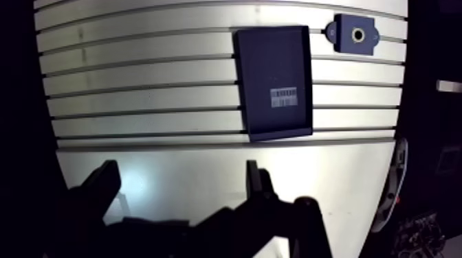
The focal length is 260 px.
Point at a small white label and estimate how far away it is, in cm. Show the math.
Location: (284, 99)
Edges: (270, 98), (296, 95)
Size in pixels = sqrt((296 - 270)^2 + (98 - 95)^2) = 26 px
Real size: about 5.1 cm
Depth = focal length * real size / size in pixels = 260 * 5.1 / 26 = 51.0 cm
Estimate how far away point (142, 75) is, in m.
0.476
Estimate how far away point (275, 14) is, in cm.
43.4
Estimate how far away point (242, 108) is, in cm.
50.8
